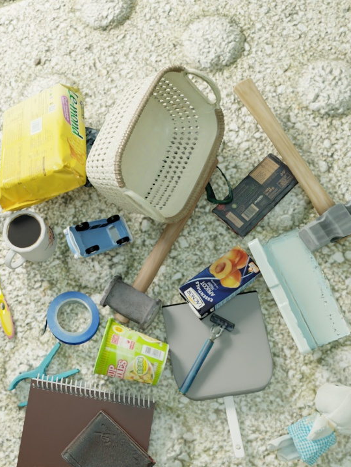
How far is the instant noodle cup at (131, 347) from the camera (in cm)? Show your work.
Endpoints: (100, 344), (165, 363)
Physical size: about 11.1 cm
Apparent size = sqrt((165 - 100)^2 + (363 - 344)^2) = 68 px
Focal length: about 600 px
Depth = focal length * physical size / apparent size = 600 * 11.1 / 68 = 97.9 cm
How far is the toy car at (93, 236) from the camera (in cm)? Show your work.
Endpoints: (68, 245), (127, 225)
Physical size: about 10.6 cm
Apparent size = sqrt((127 - 68)^2 + (245 - 225)^2) = 62 px
Depth = focal length * physical size / apparent size = 600 * 10.6 / 62 = 102.6 cm
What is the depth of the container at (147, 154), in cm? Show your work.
Endpoints: (197, 71), (127, 210)
Physical size: about 26.0 cm
Apparent size = sqrt((197 - 127)^2 + (210 - 71)^2) = 156 px
Depth = focal length * physical size / apparent size = 600 * 26.0 / 156 = 100.0 cm
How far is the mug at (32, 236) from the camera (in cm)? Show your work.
Endpoints: (18, 210), (18, 267)
Physical size: about 10.1 cm
Apparent size = 267 - 210 = 57 px
Depth = focal length * physical size / apparent size = 600 * 10.1 / 57 = 106.3 cm
